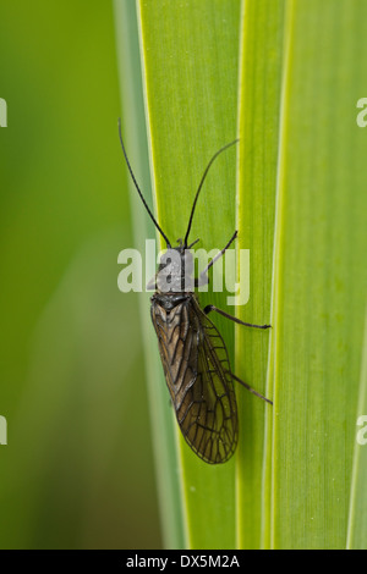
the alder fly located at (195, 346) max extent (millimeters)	24
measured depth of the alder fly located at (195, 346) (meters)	0.053
